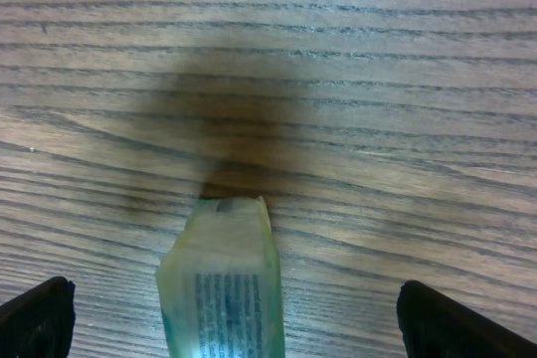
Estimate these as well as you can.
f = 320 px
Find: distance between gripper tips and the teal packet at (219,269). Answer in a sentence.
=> The gap between the jaw tips and the teal packet at (219,269) is about 1.6cm.
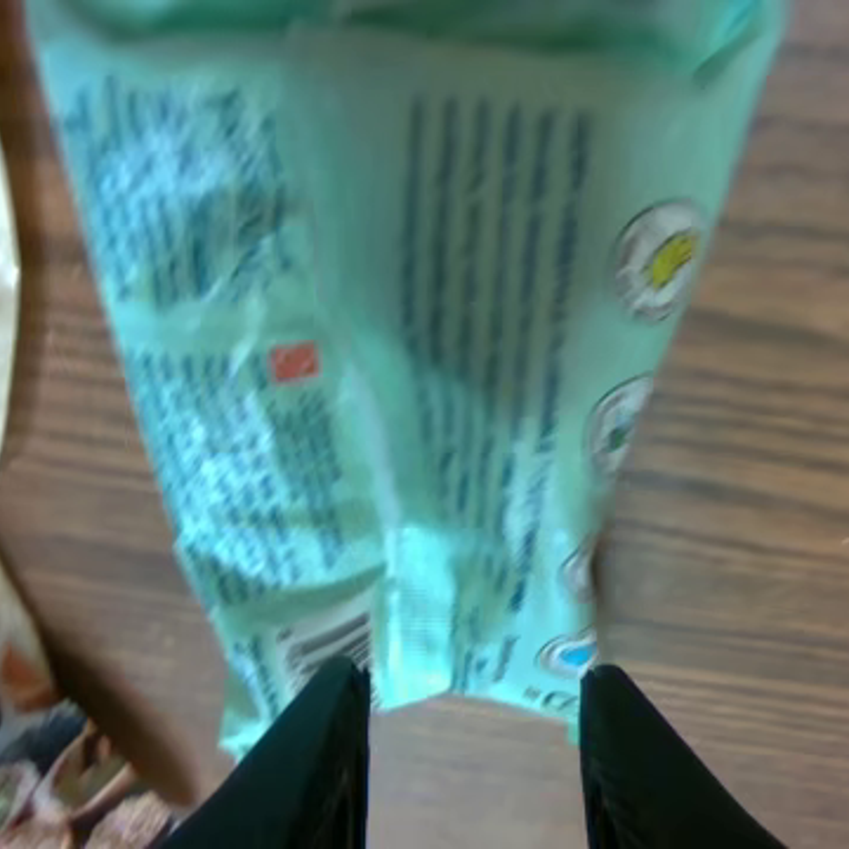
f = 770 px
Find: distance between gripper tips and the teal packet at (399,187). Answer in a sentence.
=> The gap between the jaw tips and the teal packet at (399,187) is about 6.2cm.
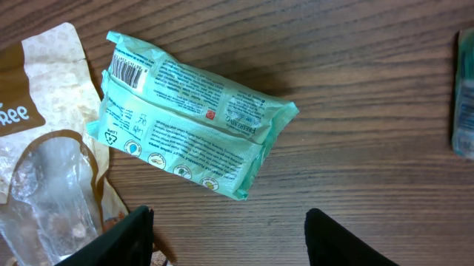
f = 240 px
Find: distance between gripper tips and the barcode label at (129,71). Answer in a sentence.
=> The gap between the jaw tips and the barcode label at (129,71) is about 10.7cm.
